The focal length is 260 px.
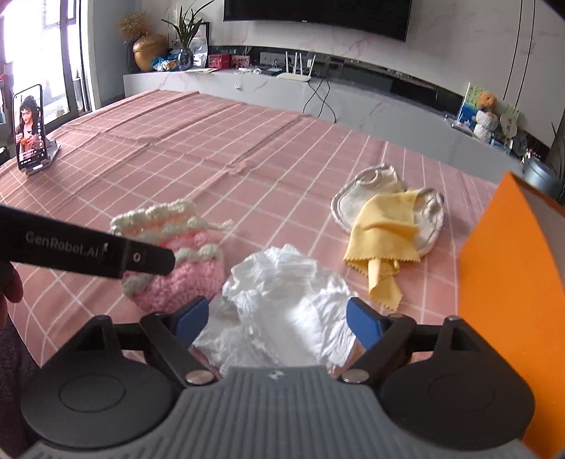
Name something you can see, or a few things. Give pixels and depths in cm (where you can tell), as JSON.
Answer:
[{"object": "crumpled white cloth", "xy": [282, 304], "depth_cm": 15.2}, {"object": "orange box", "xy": [508, 282]}, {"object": "cream bib", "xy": [356, 201], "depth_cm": 29.6}, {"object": "yellow cloth", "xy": [383, 233], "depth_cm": 24.5}, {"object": "stand", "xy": [49, 154]}]

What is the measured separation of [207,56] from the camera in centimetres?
167.5

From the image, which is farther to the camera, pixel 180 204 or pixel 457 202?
pixel 457 202

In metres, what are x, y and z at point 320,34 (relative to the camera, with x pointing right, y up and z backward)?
(0.271, 1.302, -1.318)

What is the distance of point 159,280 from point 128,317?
4.6 cm

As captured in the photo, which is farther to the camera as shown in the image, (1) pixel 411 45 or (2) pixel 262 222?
(1) pixel 411 45

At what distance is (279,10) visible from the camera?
1.21m

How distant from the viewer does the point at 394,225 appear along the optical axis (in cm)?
24.6

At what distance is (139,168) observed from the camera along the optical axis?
13.18 inches

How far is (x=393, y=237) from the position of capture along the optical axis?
0.805 feet

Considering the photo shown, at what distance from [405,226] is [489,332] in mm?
139

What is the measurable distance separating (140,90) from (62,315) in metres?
2.42

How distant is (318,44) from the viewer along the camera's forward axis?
1.37 metres

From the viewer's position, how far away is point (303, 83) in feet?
4.43

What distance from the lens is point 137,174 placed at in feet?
1.06

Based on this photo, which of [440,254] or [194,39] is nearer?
[440,254]

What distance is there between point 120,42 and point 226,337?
2.77m

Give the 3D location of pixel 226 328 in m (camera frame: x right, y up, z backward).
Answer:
(-0.030, -0.052, -0.144)
